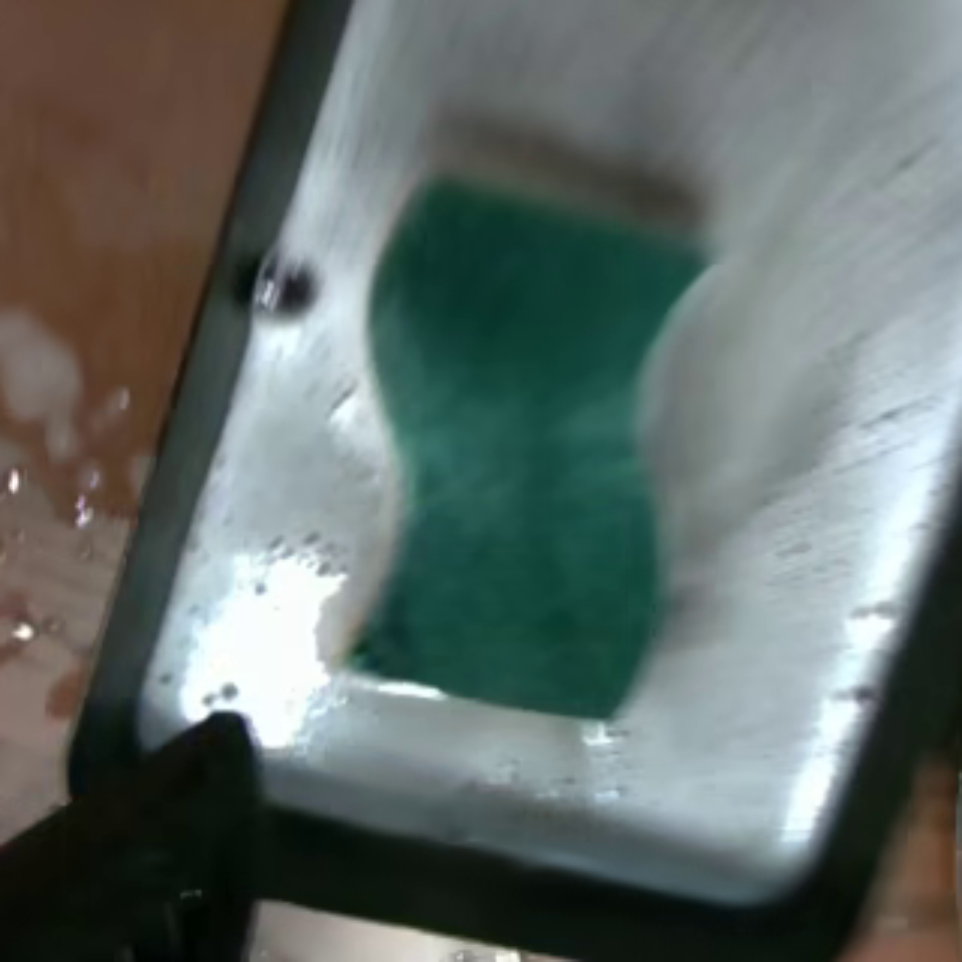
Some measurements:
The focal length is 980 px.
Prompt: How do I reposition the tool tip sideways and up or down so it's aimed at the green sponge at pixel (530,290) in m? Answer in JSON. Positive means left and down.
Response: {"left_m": 0.021, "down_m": -0.003}

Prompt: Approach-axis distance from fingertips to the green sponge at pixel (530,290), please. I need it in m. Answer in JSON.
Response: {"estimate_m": 0.138}

